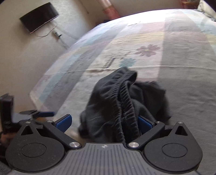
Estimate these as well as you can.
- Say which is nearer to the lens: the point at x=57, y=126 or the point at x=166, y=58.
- the point at x=57, y=126
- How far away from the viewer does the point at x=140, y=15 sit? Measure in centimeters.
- 86.2 cm
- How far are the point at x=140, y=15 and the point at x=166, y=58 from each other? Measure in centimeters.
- 98.5 cm
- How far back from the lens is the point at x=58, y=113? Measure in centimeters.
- 39.6 cm
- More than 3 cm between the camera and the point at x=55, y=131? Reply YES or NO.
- YES
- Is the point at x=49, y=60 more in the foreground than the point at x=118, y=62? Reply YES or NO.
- NO
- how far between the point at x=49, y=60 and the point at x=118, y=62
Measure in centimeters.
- 167.0 cm
